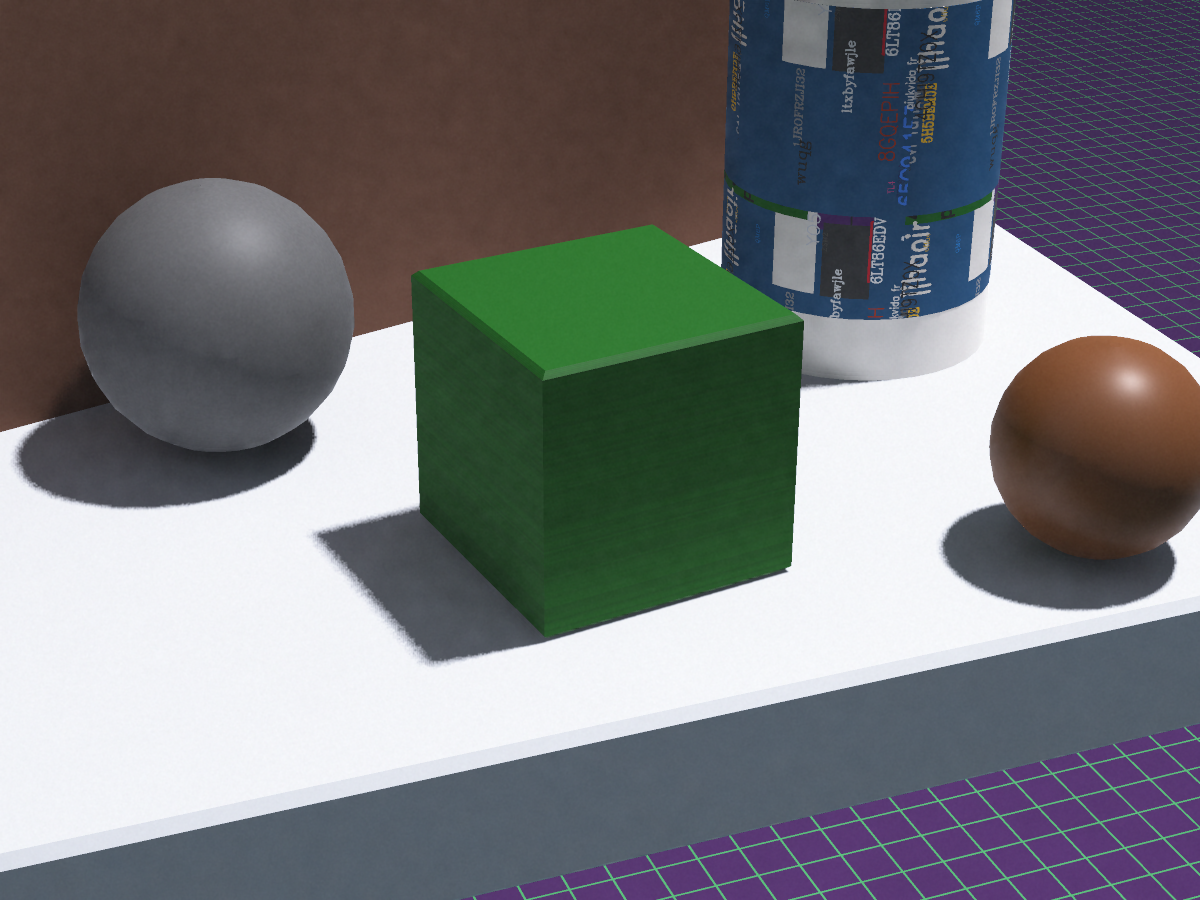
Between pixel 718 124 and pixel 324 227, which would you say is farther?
pixel 718 124

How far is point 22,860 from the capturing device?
334 mm

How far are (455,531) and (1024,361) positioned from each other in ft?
0.510

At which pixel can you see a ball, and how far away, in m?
(215, 315), 0.421 m

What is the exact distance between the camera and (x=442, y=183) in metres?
0.508

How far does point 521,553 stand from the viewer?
0.389 metres

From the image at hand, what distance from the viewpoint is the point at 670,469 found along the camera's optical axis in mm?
387

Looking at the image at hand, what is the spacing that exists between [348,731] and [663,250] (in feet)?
0.375

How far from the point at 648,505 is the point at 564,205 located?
0.530ft

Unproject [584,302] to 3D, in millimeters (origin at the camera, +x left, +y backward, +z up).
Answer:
(3, -392, 27)

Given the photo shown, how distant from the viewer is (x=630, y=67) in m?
0.528

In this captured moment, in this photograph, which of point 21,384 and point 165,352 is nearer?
point 165,352

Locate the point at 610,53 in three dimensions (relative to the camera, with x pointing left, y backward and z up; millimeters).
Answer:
(-3, -523, 96)

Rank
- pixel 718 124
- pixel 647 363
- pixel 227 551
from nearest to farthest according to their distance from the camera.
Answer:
pixel 647 363 → pixel 227 551 → pixel 718 124

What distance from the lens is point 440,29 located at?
1.612ft

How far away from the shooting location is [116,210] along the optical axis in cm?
46.0

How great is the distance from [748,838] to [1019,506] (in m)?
1.388

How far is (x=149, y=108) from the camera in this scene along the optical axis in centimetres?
45.6
